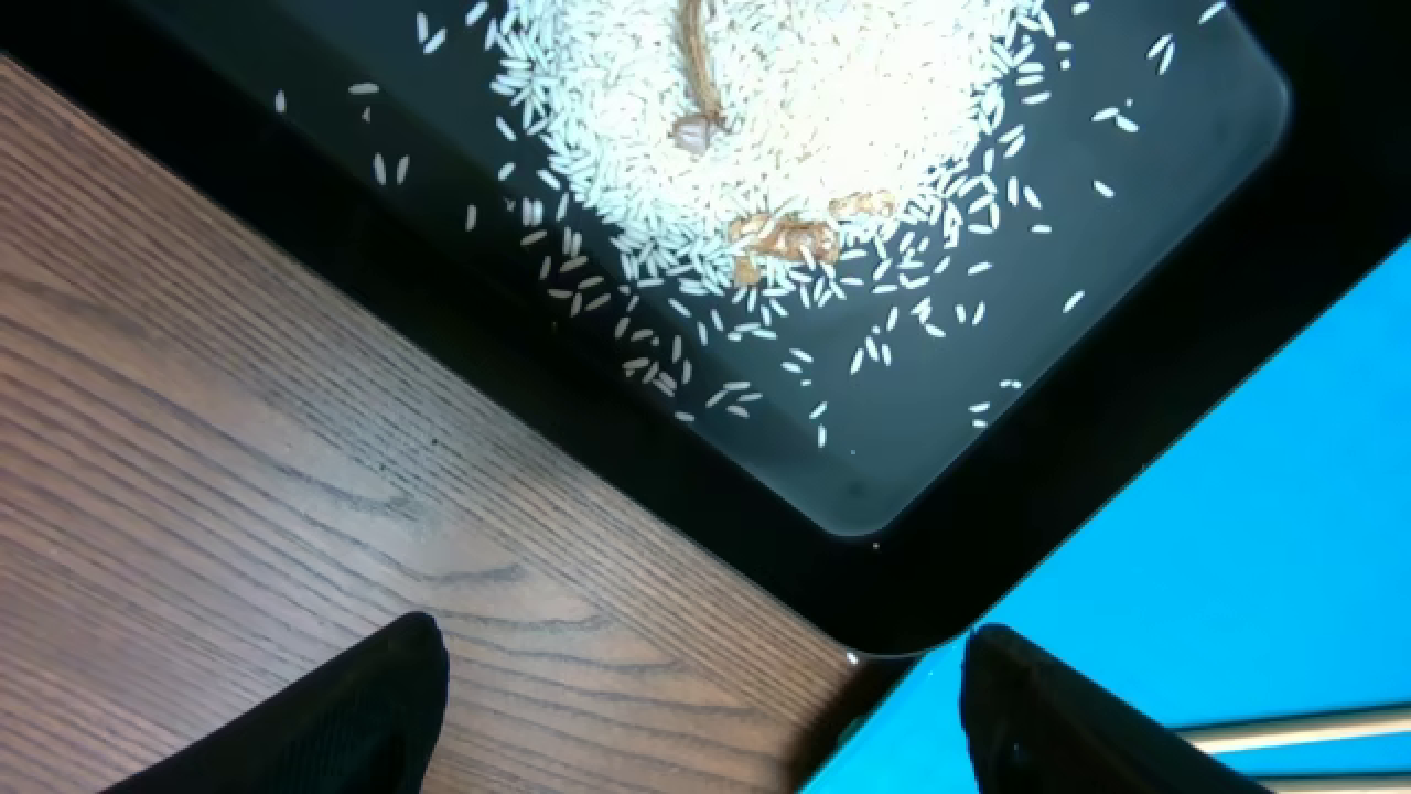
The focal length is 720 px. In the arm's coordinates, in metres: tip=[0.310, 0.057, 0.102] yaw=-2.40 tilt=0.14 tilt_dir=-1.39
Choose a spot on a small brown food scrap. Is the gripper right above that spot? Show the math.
Small brown food scrap: pixel (865, 201)
Spot straight below the gripper: (677, 392)
Error right in the picture ~ 0.047 m
Error up in the picture ~ 0.052 m
Picture right, in the arm's axes = (cos(yaw), sin(yaw)) = (cos(-2.40), sin(-2.40)) = (-0.737, -0.675)
Picture up, in the arm's axes = (-sin(yaw), cos(yaw)) = (0.675, -0.737)
Move = error right * picture right + error up * picture up = 0.047 * (-0.737, -0.675) + 0.052 * (0.675, -0.737) = (0.000, -0.070) m
Target = tip + move = (0.310, 0.057) + (0.000, -0.070) = (0.310, -0.013) m
Distance to move = sqrt(0.000**2 + (-0.070)**2) = 0.070 m
Lined up (within 0.02 m)? 0.070 >= 0.02, so no
